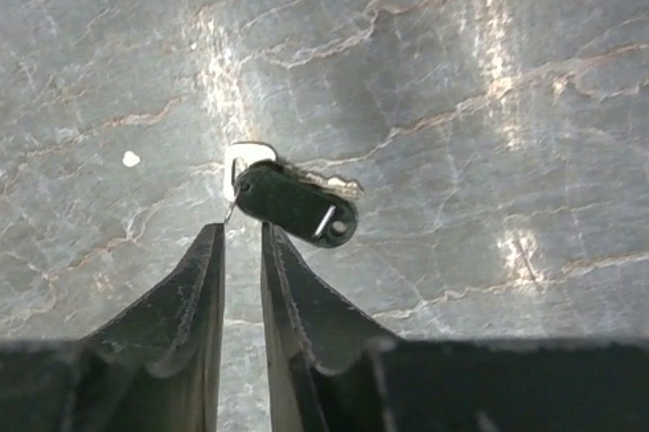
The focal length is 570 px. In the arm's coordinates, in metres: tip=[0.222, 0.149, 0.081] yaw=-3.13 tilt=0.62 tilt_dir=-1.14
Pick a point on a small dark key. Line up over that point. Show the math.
Small dark key: at (286, 202)
Going straight down, the gripper lands at: (297, 160)
Gap right in the image ≈ -0.004 m
Gap up in the image ≈ -0.017 m
Image right, in the arm's axes = (cos(yaw), sin(yaw)) = (cos(-3.13), sin(-3.13)) = (-1.000, -0.012)
Image up, in the arm's axes = (-sin(yaw), cos(yaw)) = (0.012, -1.000)
Move = gap right × image right + gap up × image up = -0.004 × (-1.000, -0.012) + (-0.017) × (0.012, -1.000) = (0.004, 0.017) m
Goal = tip + move = (0.222, 0.149) + (0.004, 0.017) = (0.226, 0.166) m
Distance to move = √(0.004² + 0.017²) = 0.017 m
Lined up before the move (within 0.02 m)? 0.017 < 0.02, so yes
